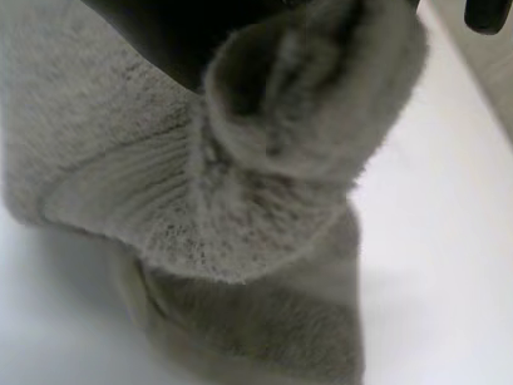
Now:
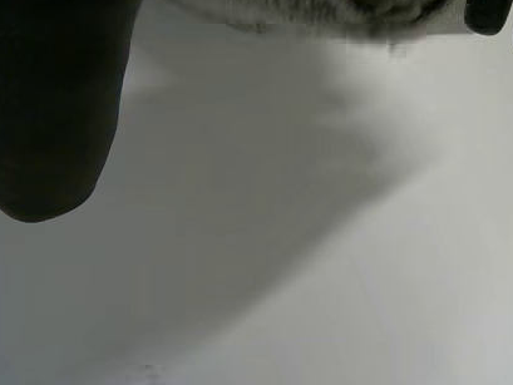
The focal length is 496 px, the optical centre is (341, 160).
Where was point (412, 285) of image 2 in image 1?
out of view
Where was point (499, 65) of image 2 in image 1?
[478, 336]
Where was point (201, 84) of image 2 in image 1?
[136, 345]
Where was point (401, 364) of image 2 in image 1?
out of view
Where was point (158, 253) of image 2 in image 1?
out of view
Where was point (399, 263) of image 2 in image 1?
out of view
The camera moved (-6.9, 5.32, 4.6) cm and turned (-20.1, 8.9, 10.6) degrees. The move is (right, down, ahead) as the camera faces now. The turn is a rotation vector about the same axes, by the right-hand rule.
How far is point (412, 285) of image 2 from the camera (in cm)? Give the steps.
In image 1: out of view, so can't triangulate
Depth by eye ≈ 21.1 cm
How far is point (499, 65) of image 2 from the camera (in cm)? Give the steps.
In image 1: (478, 336)
Lens distortion: small
Corrected for the turn = (478, 336) rotated by (20.1, -8.9, -10.6) degrees = (405, 135)
Parallax in x = 405 - 499 = -94 px
Pixels from centre = 405 - 341 = 64 px
Depth = (focal length · move right - pixels from centre · move ahead) / parallax = (496 · (-6.9) - 64 · 4.6) / (-94) = (-3422.4 - 294.4) / (-94) = -3716.8 / (-94) = 39.5 cm
